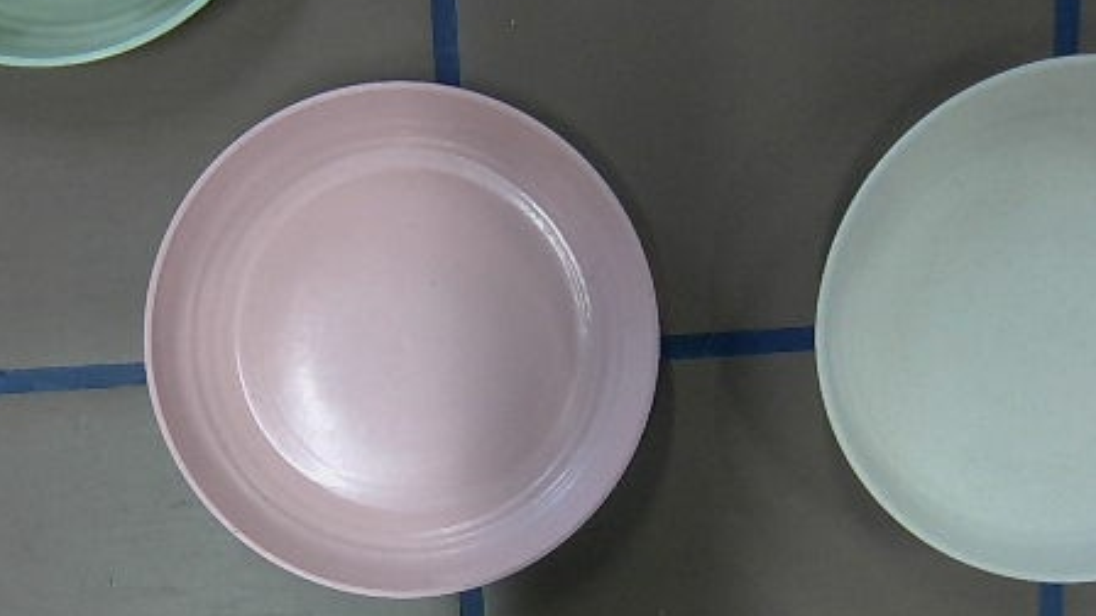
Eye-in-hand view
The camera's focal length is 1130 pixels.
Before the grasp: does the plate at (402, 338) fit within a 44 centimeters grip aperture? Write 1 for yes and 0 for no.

1

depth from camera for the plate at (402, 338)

18.4 inches

